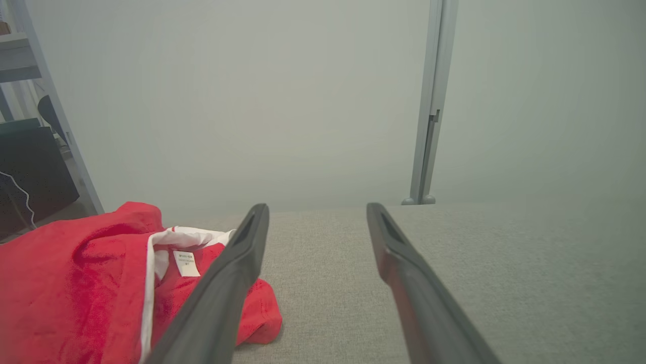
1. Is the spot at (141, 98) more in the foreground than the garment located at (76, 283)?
No.
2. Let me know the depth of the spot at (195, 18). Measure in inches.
22.4 inches.
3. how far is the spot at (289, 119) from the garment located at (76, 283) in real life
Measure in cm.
55.5 centimeters.
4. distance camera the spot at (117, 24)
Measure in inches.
22.2 inches.
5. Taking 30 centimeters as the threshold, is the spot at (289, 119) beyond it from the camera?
Yes.
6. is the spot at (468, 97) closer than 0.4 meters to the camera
No.
